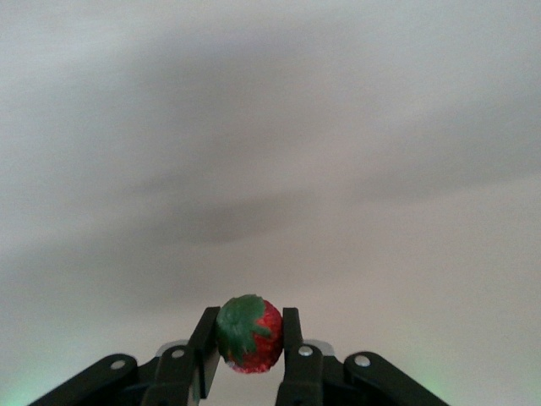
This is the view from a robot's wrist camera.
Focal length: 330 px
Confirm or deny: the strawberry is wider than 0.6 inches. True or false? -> True
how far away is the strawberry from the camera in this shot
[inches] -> 5.1 inches
